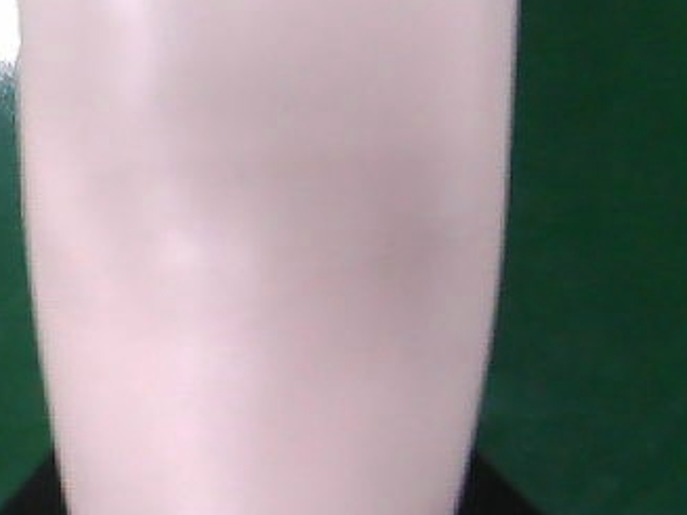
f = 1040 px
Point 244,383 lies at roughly 78 millimeters from the camera.
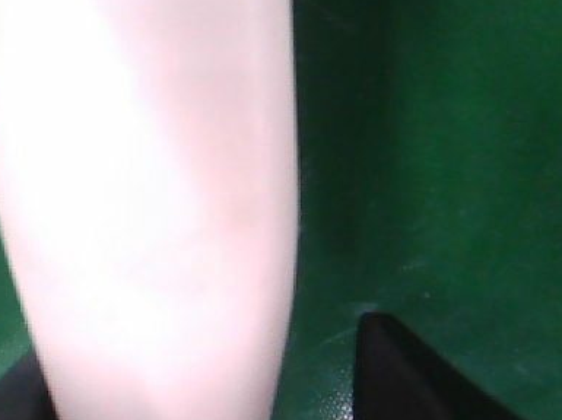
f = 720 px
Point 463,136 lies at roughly 143 millimeters from the camera.
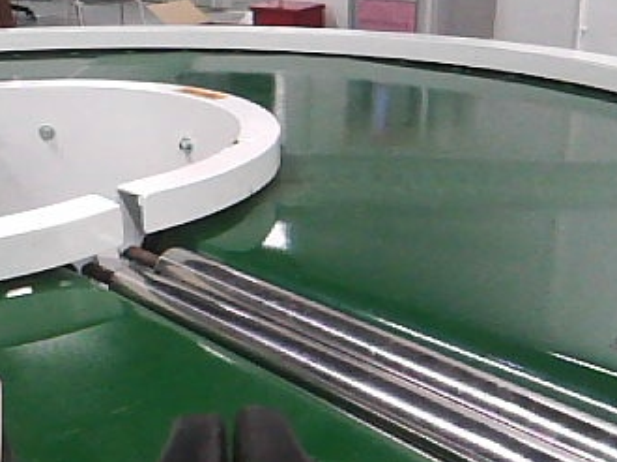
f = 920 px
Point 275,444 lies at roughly 113 millimeters from the camera.
